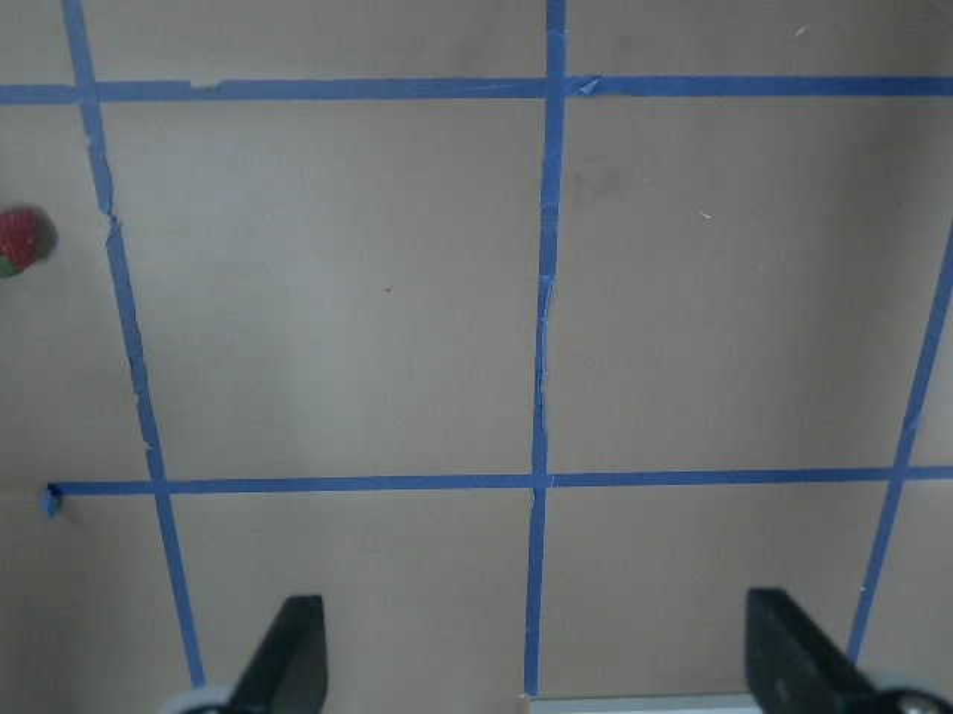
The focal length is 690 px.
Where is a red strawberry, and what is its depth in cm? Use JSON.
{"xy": [18, 223], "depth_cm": 36.6}
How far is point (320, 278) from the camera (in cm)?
39.6
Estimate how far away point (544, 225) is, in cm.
38.9
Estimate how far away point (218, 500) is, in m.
0.448
